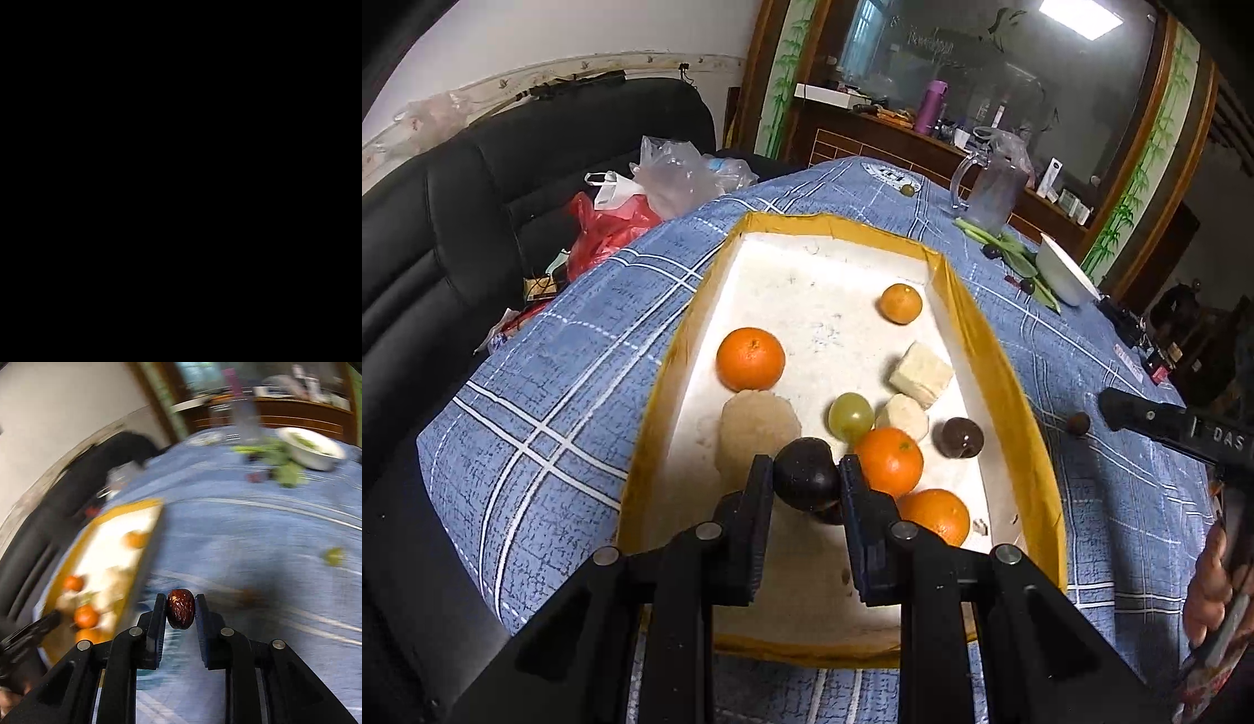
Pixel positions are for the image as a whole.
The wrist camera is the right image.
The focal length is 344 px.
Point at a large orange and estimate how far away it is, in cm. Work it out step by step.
Position in the image: (750, 358)
Edges: (715, 360), (784, 360)
Span in the image = 784 − 715 = 69 px
Physical span ≈ 3.6 cm
Depth = focal length × physical span ÷ span in the image = 344 × 3.6 ÷ 69 = 17.9 cm
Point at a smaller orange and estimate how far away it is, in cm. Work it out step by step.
Position in the image: (900, 303)
Edges: (885, 289), (915, 320)
Span in the image = √((915 − 885)² + (320 − 289)²) = 43 px
Physical span ≈ 3.3 cm
Depth = focal length × physical span ÷ span in the image = 344 × 3.3 ÷ 43 = 26.4 cm
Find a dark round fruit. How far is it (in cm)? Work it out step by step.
Position in the image: (806, 474)
Edges: (806, 437), (806, 511)
Span in the image = 511 − 437 = 74 px
Physical span ≈ 2.6 cm
Depth = focal length × physical span ÷ span in the image = 344 × 2.6 ÷ 74 = 12.1 cm
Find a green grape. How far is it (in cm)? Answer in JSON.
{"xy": [849, 415], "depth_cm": 17.2}
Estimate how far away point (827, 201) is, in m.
0.385
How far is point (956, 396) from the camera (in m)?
0.228
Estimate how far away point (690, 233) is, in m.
0.267
